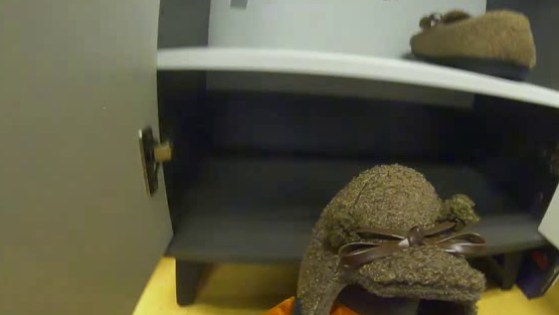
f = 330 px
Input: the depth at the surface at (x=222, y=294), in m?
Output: 0.348
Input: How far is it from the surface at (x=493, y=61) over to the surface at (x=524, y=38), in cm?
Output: 4.4
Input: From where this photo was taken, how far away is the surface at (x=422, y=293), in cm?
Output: 10.8
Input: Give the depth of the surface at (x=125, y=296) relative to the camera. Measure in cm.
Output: 18.2
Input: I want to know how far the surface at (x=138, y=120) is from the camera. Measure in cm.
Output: 21.1
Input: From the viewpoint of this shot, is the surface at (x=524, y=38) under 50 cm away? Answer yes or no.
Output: yes
